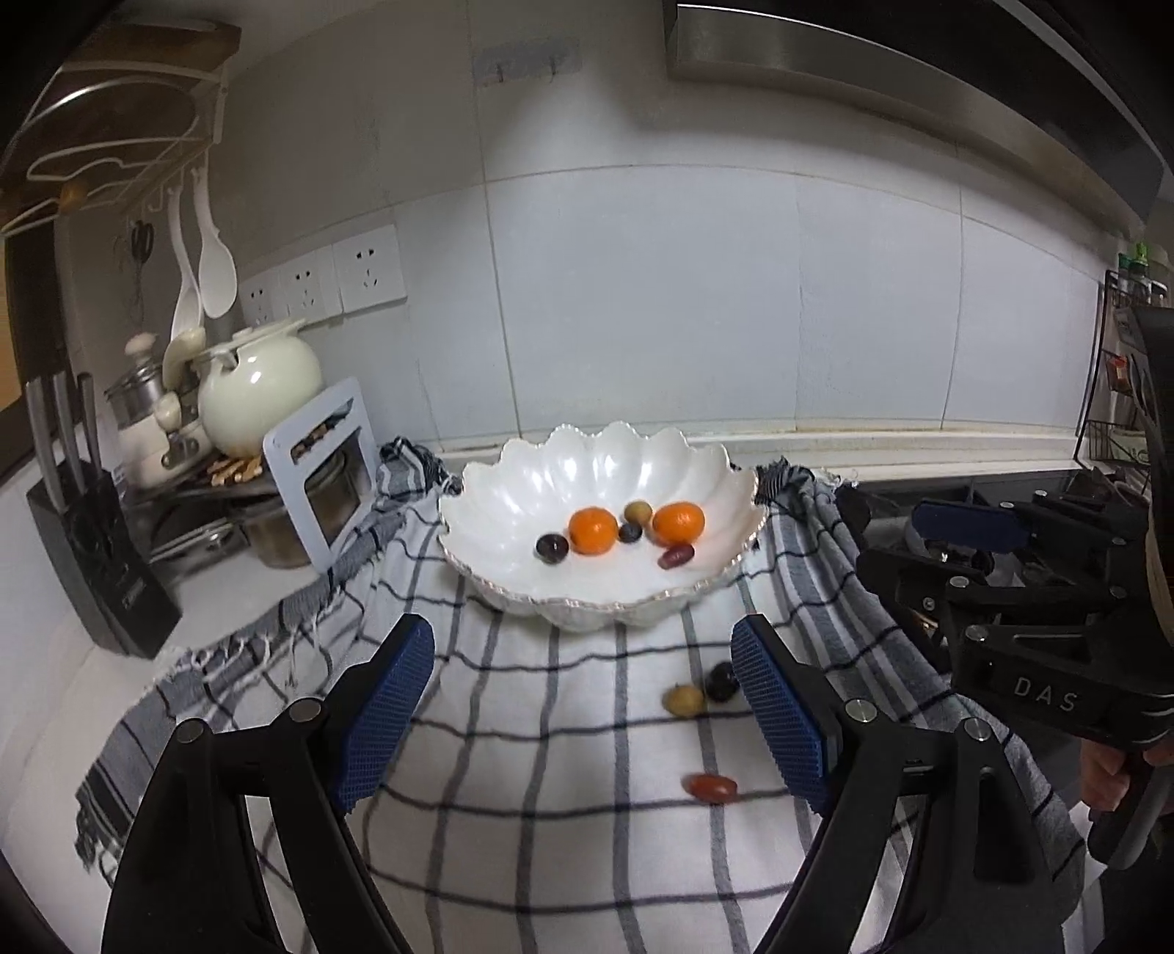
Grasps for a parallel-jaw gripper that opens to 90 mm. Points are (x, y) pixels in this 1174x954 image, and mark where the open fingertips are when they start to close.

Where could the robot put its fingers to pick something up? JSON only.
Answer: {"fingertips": [[703, 817], [719, 764]]}

